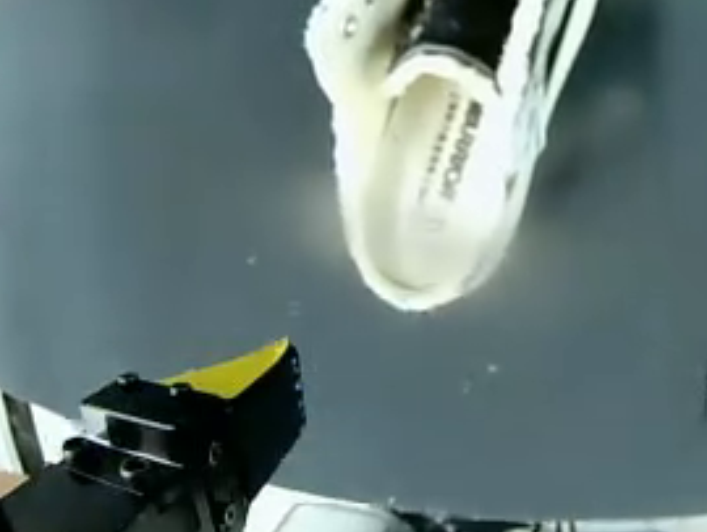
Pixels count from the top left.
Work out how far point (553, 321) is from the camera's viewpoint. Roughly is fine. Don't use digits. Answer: Eleven inches
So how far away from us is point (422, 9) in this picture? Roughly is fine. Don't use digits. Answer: Nine inches
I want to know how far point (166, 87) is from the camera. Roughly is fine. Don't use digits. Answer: Fourteen inches
